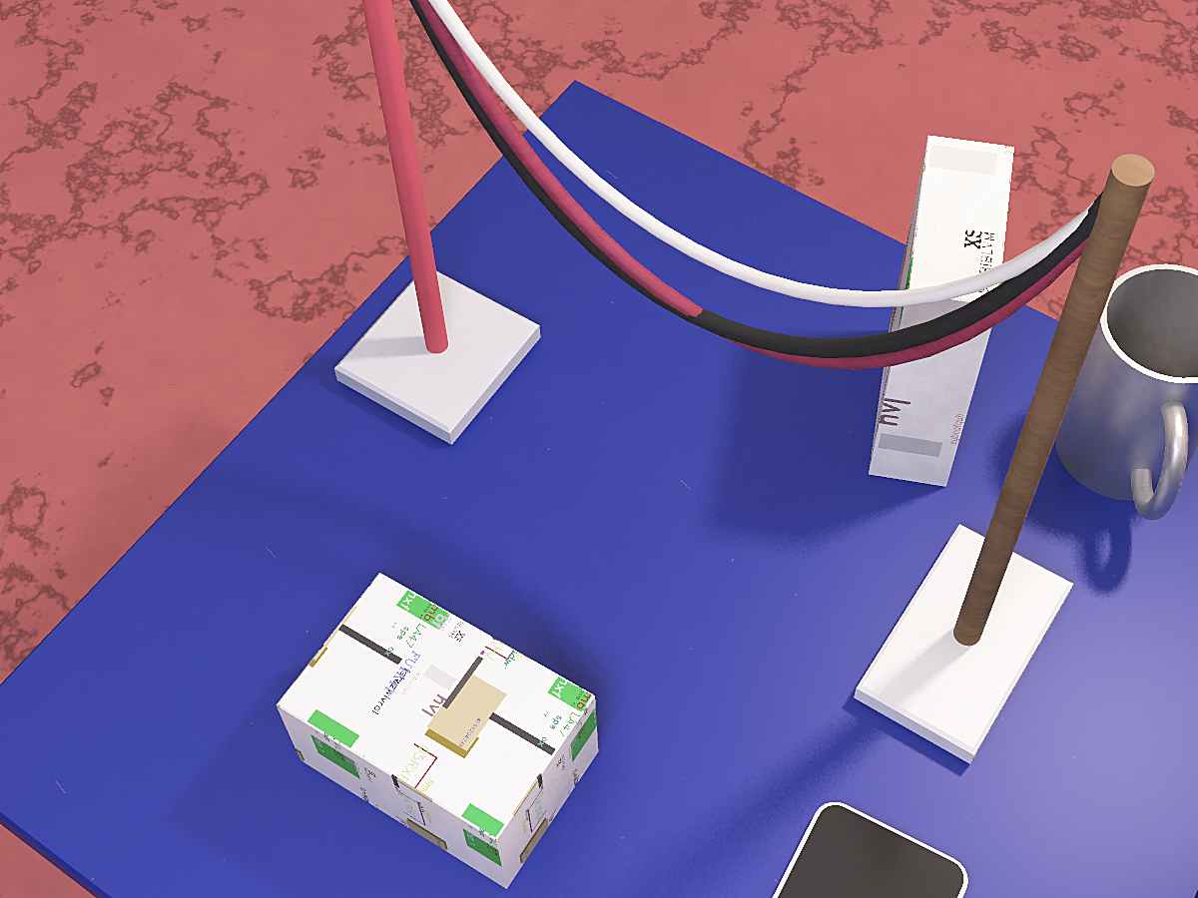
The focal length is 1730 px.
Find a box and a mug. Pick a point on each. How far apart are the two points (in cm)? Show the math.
Box: at (936, 255), depth ≈ 76.8 cm
Mug: at (1135, 399), depth ≈ 80.8 cm
Gap across the image ≈ 11.9 cm
Depth gap = 80.8 - 76.8 = 4.0 cm
Total distance = sqrt(gap across the image^2 + depth gap^2) = sqrt(11.9^2 + 4.0^2) = 12.6 cm
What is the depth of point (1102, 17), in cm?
189.6
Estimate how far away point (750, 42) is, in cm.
188.8
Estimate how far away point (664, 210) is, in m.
0.99
